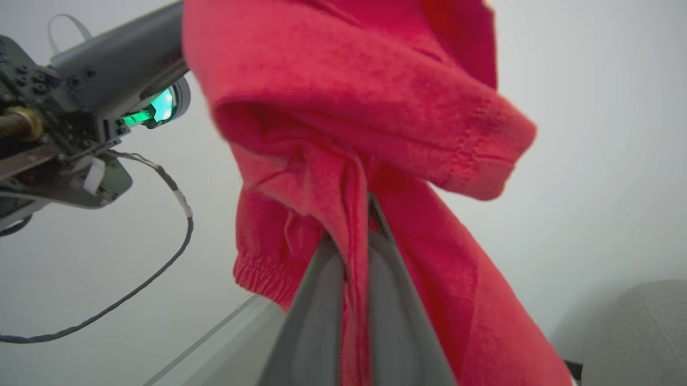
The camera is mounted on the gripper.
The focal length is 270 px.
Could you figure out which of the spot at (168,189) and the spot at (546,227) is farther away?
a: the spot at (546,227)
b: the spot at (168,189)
b
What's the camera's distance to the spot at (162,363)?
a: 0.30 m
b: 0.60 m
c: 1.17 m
b
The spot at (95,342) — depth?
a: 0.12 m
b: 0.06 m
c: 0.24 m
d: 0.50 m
d
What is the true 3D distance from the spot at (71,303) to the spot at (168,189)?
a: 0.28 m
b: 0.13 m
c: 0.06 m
a
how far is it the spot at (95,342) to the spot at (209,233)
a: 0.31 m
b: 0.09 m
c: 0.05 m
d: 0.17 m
a
